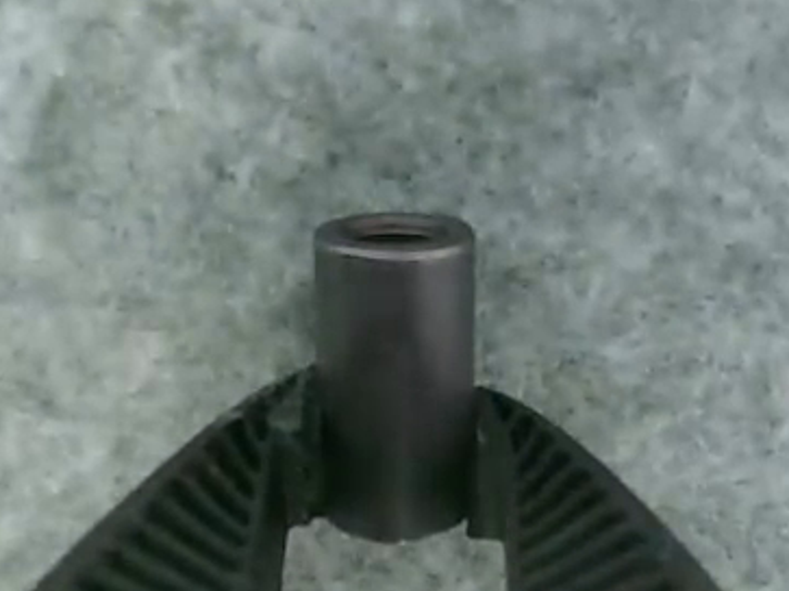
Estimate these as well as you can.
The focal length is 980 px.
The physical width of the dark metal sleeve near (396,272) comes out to 1.8 cm.
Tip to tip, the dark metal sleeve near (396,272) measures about 3.8 cm.
